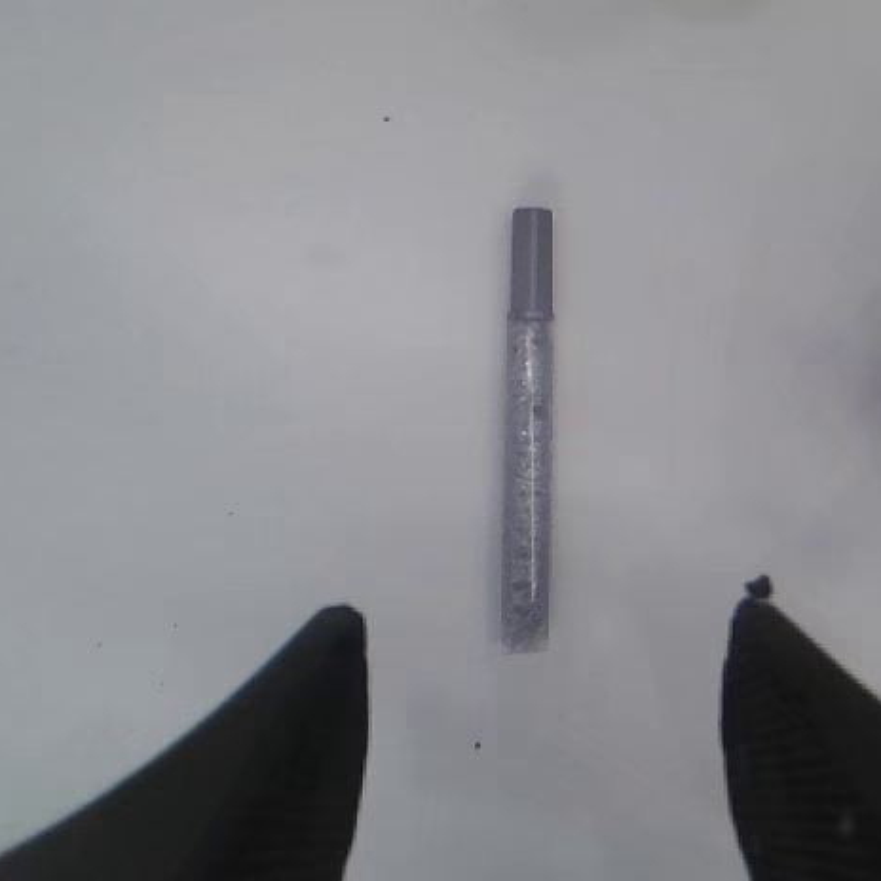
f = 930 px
<question>How much jaw opening does the silver colored glue pen require?</question>
<answer>1.3 centimetres</answer>
<question>Depth reading at the silver colored glue pen?</question>
<answer>26.9 centimetres</answer>
<question>Guess the length of the silver colored glue pen.</question>
<answer>12.8 centimetres</answer>
